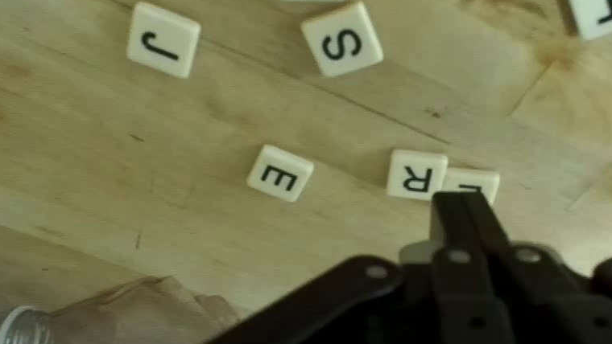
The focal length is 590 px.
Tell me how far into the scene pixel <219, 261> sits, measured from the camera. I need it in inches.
About 9.7 in

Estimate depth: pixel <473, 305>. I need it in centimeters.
About 9.9 cm

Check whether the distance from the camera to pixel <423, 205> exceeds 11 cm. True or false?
True

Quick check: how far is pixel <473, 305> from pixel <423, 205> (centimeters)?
About 11.4 cm

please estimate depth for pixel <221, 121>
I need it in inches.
About 7.8 in

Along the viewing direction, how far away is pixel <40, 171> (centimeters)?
About 22.5 cm

